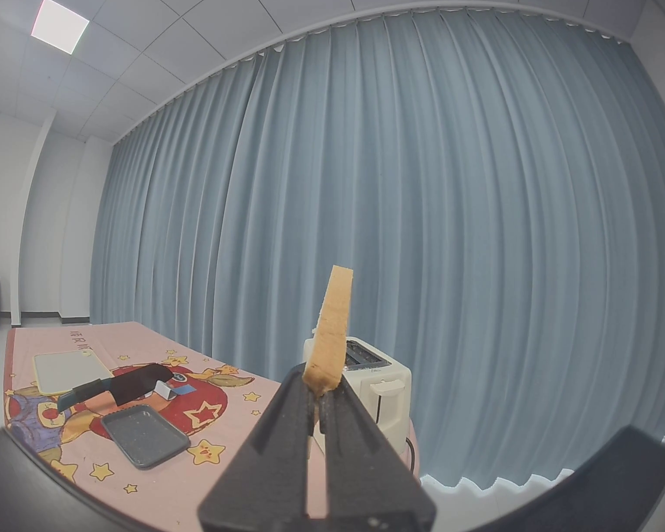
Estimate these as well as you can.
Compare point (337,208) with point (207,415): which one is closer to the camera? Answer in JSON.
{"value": "point (207,415)"}
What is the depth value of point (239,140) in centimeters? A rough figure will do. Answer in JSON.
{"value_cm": 127}
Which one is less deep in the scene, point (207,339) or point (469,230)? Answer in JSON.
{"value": "point (469,230)"}
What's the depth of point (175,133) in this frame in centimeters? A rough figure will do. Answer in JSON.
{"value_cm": 164}
